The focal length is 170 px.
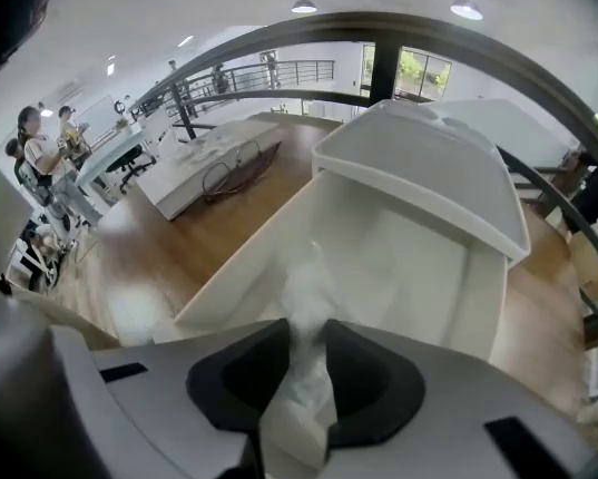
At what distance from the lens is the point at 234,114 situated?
374.2cm

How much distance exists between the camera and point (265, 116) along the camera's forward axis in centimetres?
49.0

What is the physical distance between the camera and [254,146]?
295 millimetres

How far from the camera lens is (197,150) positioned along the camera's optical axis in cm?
29.7

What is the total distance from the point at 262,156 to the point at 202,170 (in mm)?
124

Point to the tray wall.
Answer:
(247, 254)

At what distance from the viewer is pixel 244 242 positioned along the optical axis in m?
0.204

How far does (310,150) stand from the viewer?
1.056ft

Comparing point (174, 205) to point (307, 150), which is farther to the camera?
point (307, 150)

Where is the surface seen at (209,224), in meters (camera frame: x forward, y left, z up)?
(0.225, 0.127, 0.021)

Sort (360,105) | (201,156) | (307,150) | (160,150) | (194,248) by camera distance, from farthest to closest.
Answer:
(160,150)
(360,105)
(307,150)
(201,156)
(194,248)

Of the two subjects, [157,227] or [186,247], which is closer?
[186,247]

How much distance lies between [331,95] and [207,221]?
0.524 meters

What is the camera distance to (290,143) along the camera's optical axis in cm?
34.8

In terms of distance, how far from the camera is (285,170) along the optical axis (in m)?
0.285

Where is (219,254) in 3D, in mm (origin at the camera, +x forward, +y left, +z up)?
(196, 97, -18)

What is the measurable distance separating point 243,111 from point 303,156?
516.5cm
